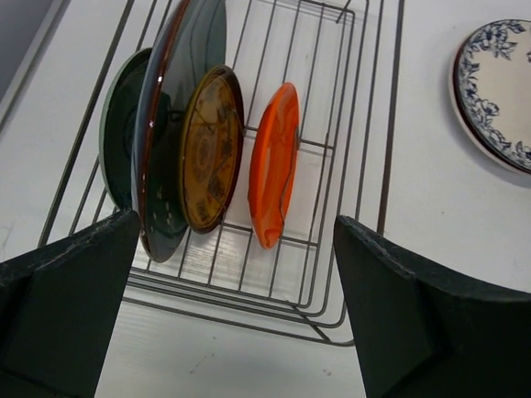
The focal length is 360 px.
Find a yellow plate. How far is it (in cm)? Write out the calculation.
Pixel: (213, 136)
Endpoints: (201, 232), (220, 65)
Apparent span = √((220 − 201)² + (232 − 65)²) = 168 px
Actual span ≈ 14.5 cm
Depth = focal length × actual span ÷ apparent span = 360 × 14.5 ÷ 168 = 31.1 cm
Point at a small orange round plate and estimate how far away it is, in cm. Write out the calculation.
Pixel: (273, 159)
Endpoints: (261, 245), (284, 84)
Apparent span = √((284 − 261)² + (245 − 84)²) = 163 px
Actual span ≈ 13.2 cm
Depth = focal length × actual span ÷ apparent span = 360 × 13.2 ÷ 163 = 29.2 cm
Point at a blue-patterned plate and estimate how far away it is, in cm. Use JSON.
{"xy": [498, 62], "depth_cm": 47.5}
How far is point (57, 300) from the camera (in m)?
0.089
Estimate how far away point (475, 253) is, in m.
0.406
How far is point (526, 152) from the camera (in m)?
0.430
